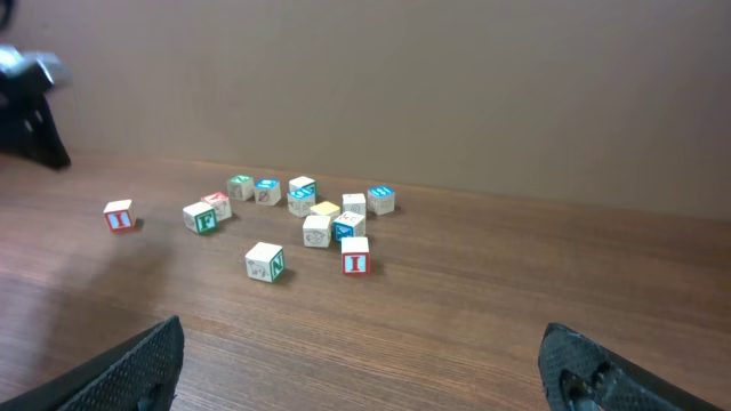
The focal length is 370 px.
Moving the center of a region of interest from the green-edged neighbour cube at pixel 199,212 over to the red-faced cube at pixel 354,251, is the horizontal move to the right or left?
A: left
B: right
B
If a tracker's offset is estimated x minus true x (rightward positive), and it put the estimate on the green-edged neighbour cube at pixel 199,212 when the truth was the pale apple-marked cube at pixel 382,194, is the offset negative or positive?
A: negative
B: positive
A
